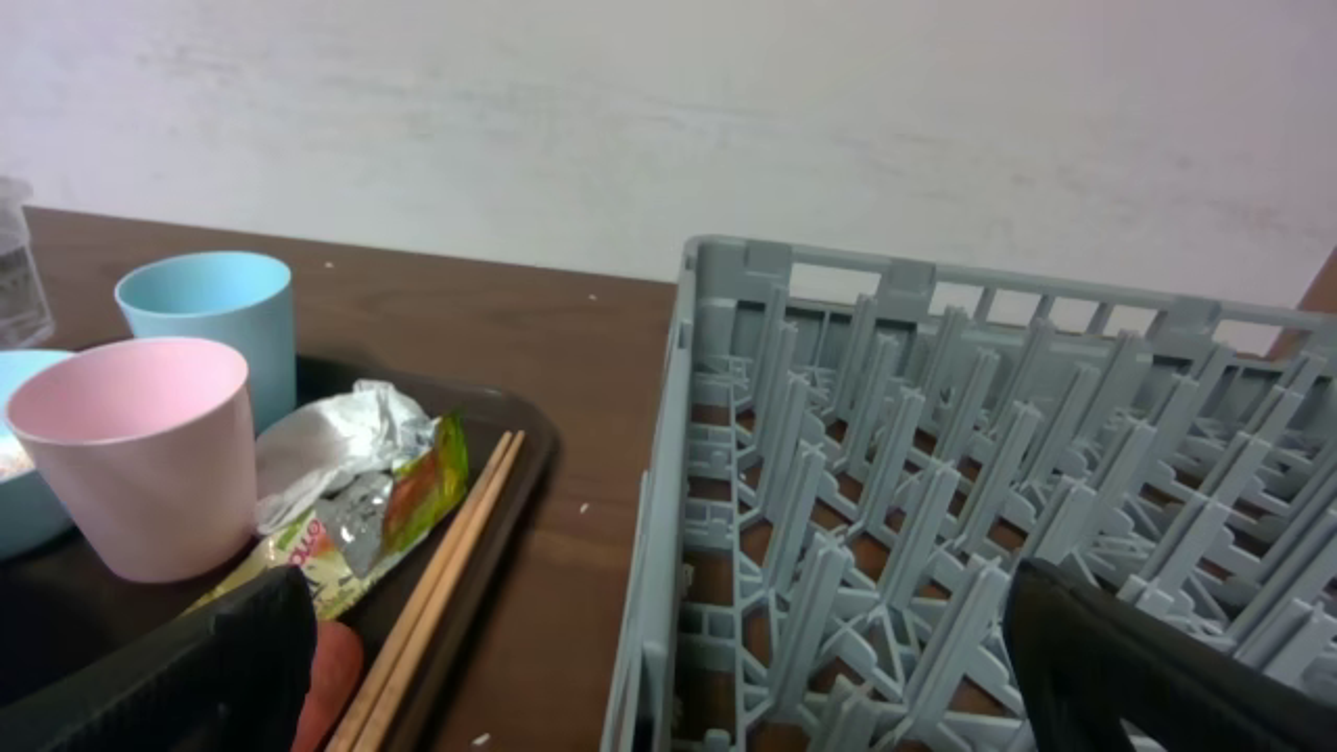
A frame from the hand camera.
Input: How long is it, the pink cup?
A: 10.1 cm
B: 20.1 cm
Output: A
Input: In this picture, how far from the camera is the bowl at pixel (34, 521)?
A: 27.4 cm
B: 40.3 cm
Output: A
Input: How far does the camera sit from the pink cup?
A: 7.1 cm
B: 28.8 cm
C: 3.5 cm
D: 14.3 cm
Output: B
